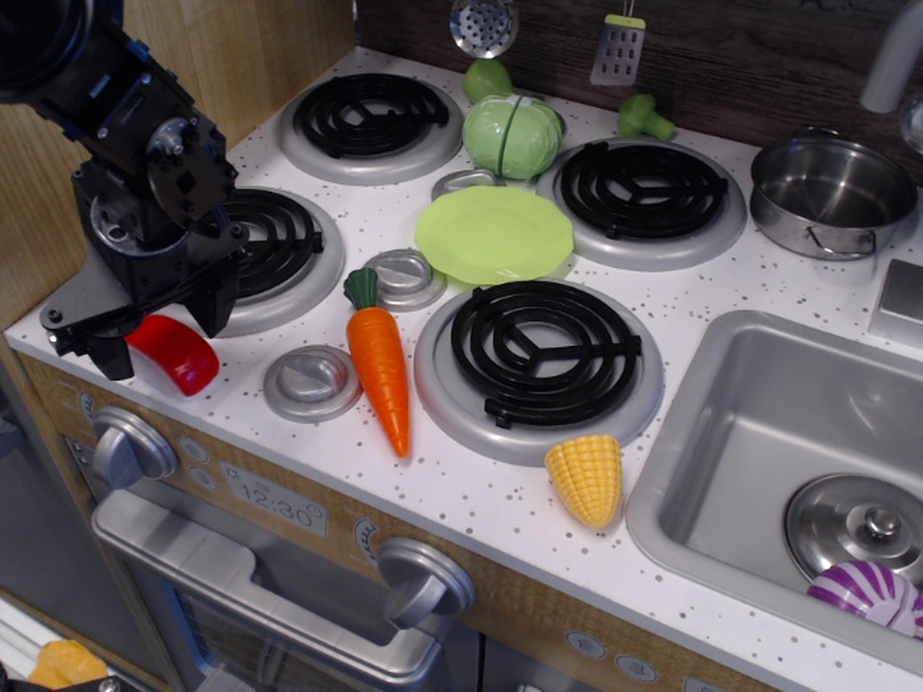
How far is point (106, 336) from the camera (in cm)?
39.8
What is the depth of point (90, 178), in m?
0.37
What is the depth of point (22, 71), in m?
0.23
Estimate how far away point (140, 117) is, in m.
0.29
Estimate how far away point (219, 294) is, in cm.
43.1
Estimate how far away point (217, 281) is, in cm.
42.8
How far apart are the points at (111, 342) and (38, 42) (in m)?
0.20
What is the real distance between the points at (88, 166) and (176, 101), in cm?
9.4
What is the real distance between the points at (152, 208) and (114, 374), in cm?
12.1
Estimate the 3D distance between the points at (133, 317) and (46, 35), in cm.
20.5
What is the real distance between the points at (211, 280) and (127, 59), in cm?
16.2
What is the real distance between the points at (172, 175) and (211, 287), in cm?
11.3
